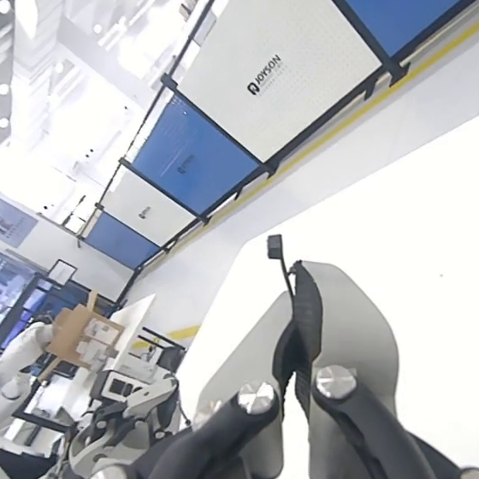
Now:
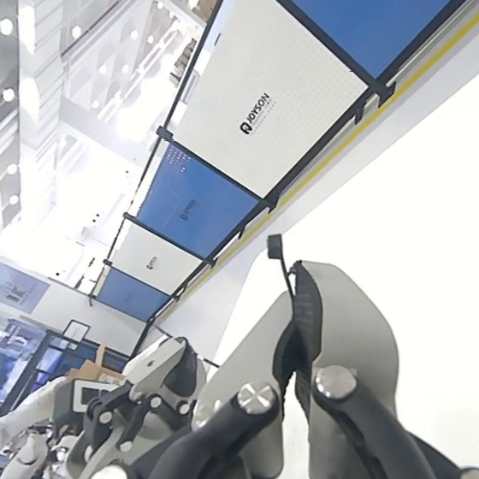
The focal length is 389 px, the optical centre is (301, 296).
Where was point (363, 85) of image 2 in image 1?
[376, 62]
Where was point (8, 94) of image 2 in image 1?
[4, 5]
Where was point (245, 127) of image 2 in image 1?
[252, 87]
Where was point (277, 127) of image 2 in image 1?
[285, 92]
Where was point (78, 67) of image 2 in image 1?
out of view
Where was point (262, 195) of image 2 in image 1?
[262, 159]
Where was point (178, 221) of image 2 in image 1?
[175, 174]
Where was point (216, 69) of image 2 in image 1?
[229, 21]
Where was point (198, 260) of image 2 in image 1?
[192, 216]
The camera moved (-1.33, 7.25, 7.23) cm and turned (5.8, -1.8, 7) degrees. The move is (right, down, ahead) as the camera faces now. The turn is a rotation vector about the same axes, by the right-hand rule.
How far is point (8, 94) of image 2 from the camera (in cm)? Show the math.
Match in image 1: (4, 5)
Lens distortion: too large to triangulate
Depth by eye ≈ 591.3 cm
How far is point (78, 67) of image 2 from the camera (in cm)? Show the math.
Match in image 1: out of view, so can't triangulate
Depth by eye ≈ 603.2 cm
